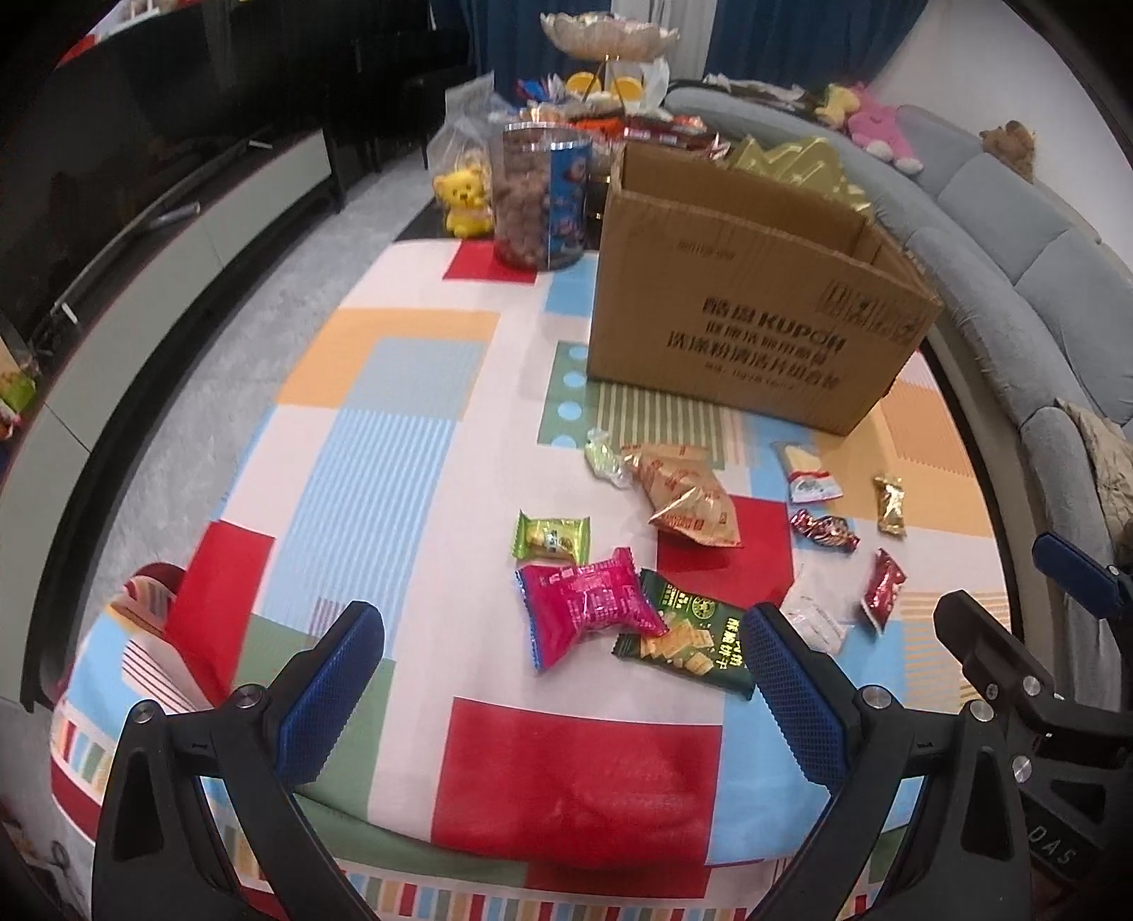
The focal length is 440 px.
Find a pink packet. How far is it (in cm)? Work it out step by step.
Position in the image: (568, 602)
Edge pixels: (530, 619), (639, 587)
Apparent span = √((639 − 530)² + (619 − 587)²) = 114 px
Physical span ≈ 6.0 cm
Distance from the camera = focal length × physical span ÷ apparent span = 440 × 6.0 ÷ 114 = 23.2 cm
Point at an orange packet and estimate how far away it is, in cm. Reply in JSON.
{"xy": [686, 494], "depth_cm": 23.3}
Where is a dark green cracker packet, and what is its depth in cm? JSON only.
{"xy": [698, 647], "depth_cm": 22.0}
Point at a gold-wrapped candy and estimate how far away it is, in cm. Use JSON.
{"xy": [891, 494], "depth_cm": 27.6}
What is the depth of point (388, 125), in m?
1.36
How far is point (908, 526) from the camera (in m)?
0.28
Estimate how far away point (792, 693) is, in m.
0.08
